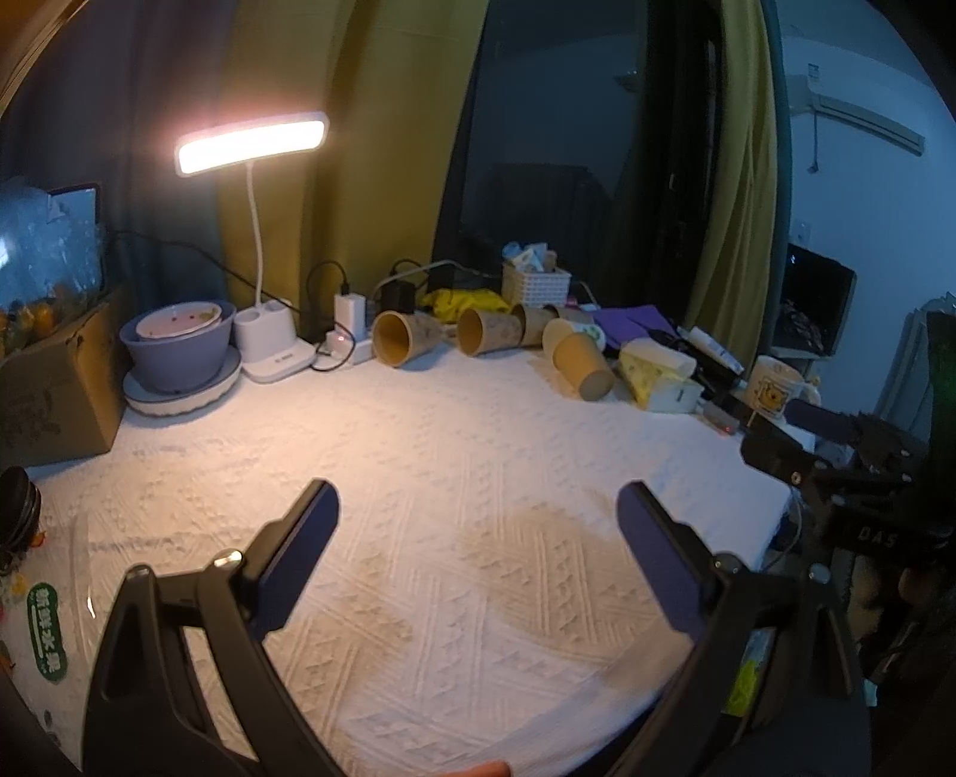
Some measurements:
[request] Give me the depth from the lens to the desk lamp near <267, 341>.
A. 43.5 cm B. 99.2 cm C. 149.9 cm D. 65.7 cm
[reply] A
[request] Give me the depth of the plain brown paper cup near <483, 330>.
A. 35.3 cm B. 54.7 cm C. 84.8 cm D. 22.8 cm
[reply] B
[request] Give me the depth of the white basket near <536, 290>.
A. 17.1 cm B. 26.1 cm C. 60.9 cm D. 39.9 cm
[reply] C
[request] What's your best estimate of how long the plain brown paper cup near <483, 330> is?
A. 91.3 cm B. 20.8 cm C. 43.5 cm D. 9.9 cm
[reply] D
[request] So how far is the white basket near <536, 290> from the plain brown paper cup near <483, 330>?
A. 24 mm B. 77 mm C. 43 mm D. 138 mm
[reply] D
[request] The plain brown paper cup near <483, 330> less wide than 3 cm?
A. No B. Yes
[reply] A
